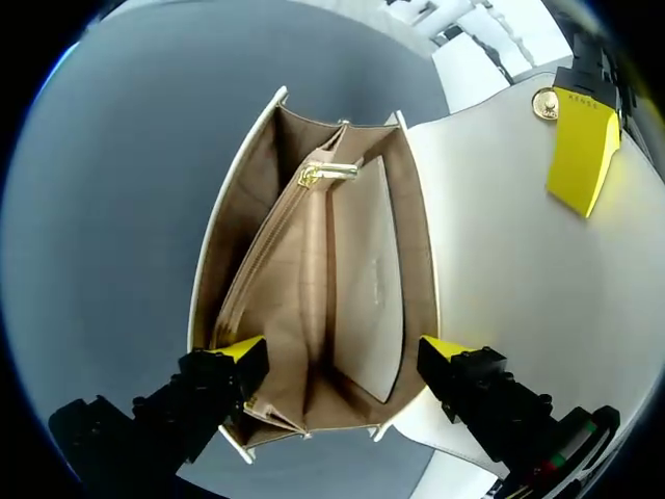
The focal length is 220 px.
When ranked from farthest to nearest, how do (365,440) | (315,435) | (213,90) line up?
(365,440) → (315,435) → (213,90)

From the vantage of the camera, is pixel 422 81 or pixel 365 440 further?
pixel 422 81

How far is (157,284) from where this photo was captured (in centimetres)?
13.6

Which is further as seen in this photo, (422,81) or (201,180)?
(422,81)

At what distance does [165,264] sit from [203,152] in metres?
0.107

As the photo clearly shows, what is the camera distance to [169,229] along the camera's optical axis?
14.4 cm

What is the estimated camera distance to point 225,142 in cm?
16.8

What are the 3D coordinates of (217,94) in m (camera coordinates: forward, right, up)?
(0.160, -0.137, 0.178)

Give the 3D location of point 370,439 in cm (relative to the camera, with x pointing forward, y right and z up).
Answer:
(22.7, 3.7, -24.8)

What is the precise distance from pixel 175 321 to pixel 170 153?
0.153 meters

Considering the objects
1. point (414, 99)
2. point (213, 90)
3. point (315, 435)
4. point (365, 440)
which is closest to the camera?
point (213, 90)

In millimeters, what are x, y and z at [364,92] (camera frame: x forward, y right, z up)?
(253, 30, 241)

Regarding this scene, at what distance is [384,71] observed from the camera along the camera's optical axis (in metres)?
0.282

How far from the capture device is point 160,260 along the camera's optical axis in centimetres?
13.9

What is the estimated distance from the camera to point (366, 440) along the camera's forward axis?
0.736 ft

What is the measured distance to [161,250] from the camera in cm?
14.0

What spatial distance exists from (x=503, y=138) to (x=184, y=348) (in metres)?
0.260

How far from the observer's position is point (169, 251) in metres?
0.144

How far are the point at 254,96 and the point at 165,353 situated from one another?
0.273 meters

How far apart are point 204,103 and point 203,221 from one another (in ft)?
0.441

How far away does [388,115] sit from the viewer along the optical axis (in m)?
0.269

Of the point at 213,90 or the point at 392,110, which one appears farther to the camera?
the point at 392,110

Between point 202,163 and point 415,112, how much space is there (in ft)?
1.085
